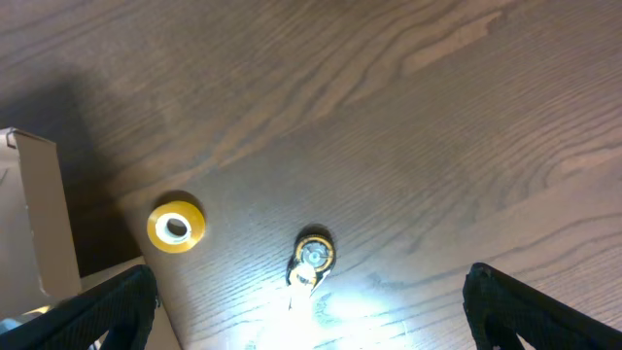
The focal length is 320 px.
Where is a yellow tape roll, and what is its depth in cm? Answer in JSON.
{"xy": [169, 242], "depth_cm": 33.5}
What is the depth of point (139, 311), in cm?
8.7
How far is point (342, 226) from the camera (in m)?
0.349
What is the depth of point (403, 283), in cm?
35.4
